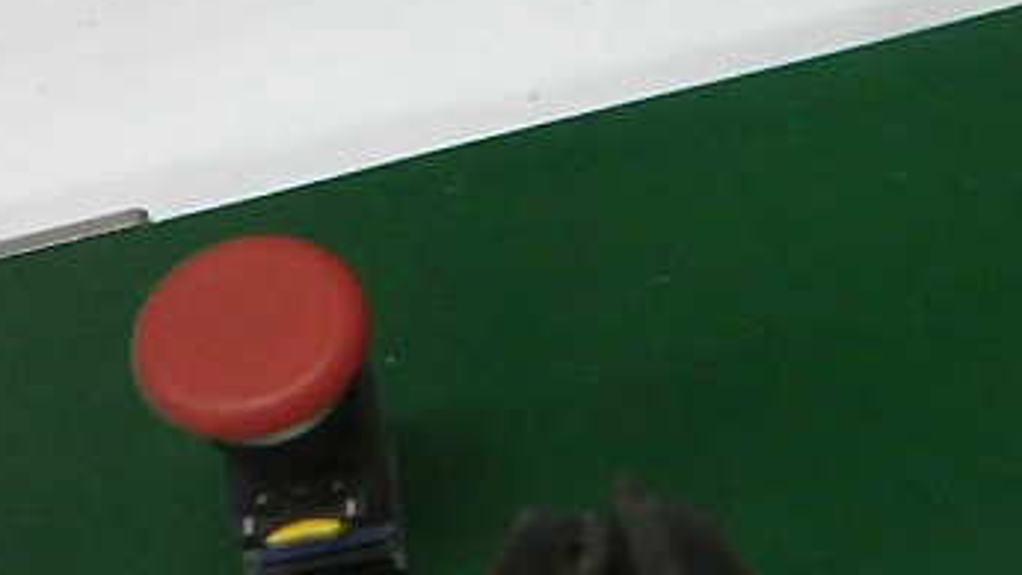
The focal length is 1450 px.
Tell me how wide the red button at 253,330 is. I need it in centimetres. approximately 3.7 centimetres
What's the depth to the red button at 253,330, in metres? approximately 0.234 metres
